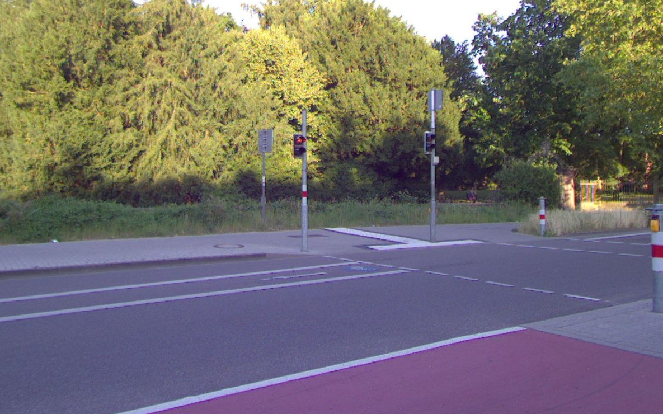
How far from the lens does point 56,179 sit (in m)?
30.1

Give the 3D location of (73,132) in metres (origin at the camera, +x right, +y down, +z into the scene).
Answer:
(-14.56, -3.96, 29.62)

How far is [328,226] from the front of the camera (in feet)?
62.9

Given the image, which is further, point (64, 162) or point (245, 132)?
point (245, 132)

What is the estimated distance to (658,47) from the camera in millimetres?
24303

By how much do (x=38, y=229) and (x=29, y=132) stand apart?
56.0 feet

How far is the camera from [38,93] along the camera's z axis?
30.4 m

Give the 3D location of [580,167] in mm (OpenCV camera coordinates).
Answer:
(25011, -3921, 58368)

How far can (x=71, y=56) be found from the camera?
3143 cm

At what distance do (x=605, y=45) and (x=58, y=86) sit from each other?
2958 cm

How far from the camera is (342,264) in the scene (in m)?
10.9

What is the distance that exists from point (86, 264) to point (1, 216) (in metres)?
5.34

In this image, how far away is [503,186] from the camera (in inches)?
1449

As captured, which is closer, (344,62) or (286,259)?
(286,259)

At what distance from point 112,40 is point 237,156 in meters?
11.7

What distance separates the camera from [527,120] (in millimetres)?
48327

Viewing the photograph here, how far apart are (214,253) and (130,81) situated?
26259 mm

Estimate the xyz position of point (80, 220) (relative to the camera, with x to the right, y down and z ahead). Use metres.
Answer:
(-7.32, 0.39, 15.54)

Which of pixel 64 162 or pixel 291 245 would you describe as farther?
pixel 64 162

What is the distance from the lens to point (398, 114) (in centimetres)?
3801

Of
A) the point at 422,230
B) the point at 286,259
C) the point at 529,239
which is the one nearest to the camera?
the point at 286,259

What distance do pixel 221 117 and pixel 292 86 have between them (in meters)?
5.48

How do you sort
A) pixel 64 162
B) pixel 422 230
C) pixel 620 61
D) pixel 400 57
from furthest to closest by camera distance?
1. pixel 400 57
2. pixel 64 162
3. pixel 620 61
4. pixel 422 230
